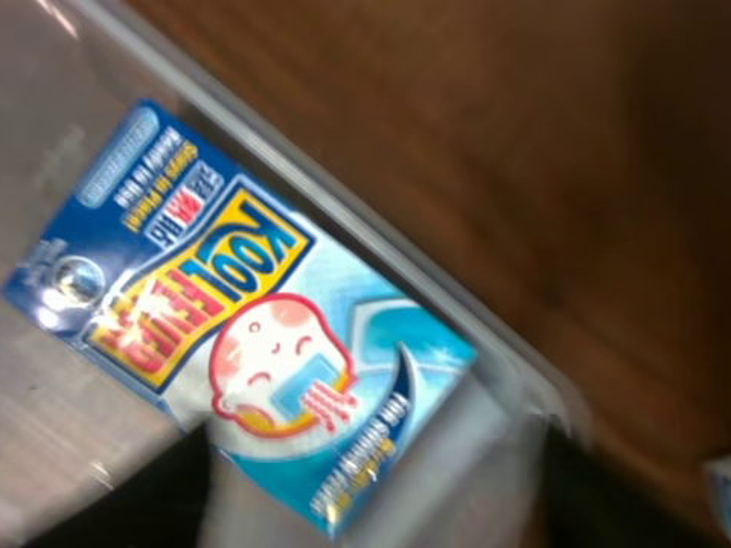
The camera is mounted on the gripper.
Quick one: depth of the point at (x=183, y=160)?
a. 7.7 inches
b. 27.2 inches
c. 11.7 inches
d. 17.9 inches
a
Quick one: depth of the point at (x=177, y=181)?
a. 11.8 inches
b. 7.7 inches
b
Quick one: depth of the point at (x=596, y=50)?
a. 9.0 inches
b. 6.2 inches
a
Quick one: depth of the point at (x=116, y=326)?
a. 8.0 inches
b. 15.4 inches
a
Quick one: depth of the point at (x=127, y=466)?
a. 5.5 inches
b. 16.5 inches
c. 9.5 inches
c
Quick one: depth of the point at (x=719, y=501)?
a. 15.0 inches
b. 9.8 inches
b
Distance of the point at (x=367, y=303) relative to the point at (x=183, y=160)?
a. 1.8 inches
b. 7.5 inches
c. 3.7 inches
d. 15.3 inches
c
